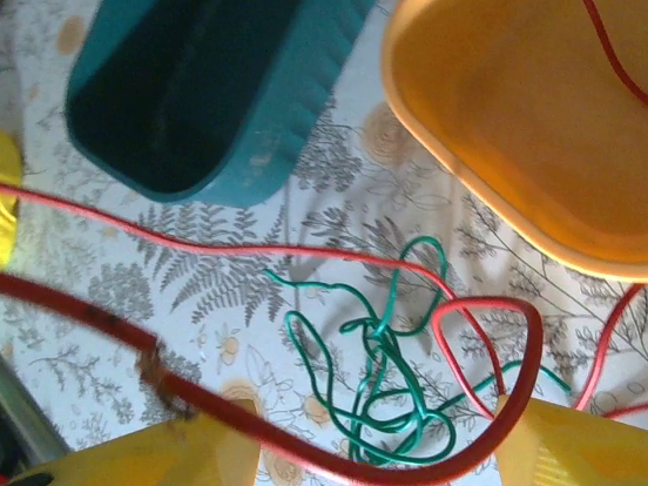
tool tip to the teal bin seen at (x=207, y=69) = 31.1 centimetres
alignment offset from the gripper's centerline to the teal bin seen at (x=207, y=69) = 11.7 centimetres to the left, 4.7 centimetres up
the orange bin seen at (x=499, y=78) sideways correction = 6.7 centimetres to the right
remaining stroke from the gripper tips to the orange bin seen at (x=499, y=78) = 18.1 centimetres
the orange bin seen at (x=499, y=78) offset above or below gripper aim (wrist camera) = 5.0 centimetres up
